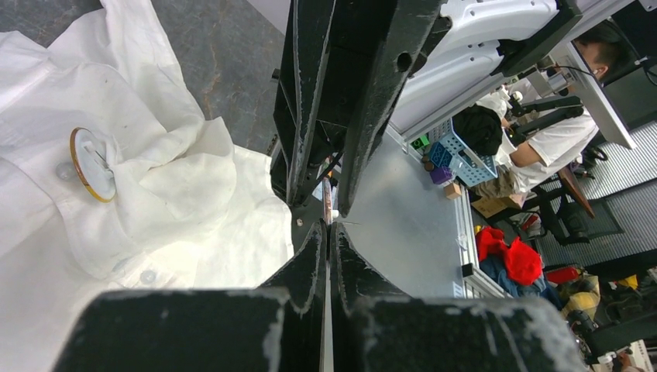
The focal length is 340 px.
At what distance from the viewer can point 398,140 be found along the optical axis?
825mm

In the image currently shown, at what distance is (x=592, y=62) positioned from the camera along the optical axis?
2.824ft

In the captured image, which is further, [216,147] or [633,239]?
[633,239]

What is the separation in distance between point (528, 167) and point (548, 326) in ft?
5.720

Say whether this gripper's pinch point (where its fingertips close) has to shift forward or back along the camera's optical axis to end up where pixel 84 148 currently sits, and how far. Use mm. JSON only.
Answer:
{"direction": "forward", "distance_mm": 28}

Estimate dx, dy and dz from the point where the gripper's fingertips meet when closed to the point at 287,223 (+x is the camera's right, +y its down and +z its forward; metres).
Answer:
(-0.056, 0.027, 0.273)

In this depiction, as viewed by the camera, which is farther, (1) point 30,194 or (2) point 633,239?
(2) point 633,239

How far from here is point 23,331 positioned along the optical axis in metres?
0.214

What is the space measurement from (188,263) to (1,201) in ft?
0.553

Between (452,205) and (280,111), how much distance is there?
766 mm

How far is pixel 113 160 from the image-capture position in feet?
0.654

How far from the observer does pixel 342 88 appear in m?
0.197

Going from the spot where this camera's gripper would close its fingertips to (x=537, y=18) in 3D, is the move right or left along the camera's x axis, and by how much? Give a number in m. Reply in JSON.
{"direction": "right", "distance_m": 0.233}

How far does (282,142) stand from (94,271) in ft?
0.465

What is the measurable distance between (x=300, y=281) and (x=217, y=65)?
1.650 feet

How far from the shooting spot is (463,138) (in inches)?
36.73

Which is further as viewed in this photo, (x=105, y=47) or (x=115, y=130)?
(x=105, y=47)

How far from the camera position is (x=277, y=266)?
1.321 ft

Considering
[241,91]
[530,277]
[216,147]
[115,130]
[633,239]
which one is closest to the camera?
[115,130]

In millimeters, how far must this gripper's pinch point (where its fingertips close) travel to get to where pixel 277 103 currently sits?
99

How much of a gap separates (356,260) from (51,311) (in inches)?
8.85

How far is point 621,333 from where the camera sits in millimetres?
706

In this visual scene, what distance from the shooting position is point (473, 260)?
82.0 cm

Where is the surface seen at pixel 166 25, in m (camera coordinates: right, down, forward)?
(-0.238, -0.229, 0.470)

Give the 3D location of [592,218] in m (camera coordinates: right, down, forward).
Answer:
(2.819, 0.346, 3.614)

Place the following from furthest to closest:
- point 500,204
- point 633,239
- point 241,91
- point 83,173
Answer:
point 633,239 > point 500,204 > point 241,91 > point 83,173

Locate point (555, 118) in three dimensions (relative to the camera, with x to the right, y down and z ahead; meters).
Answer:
(0.841, -0.259, 1.257)
